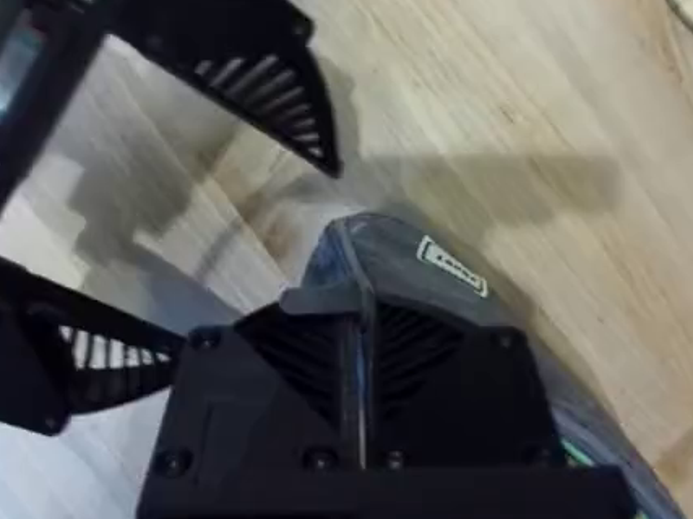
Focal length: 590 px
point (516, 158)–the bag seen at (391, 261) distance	12.1 cm
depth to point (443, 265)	25.3 cm
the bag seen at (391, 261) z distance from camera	23.4 cm
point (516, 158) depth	31.4 cm
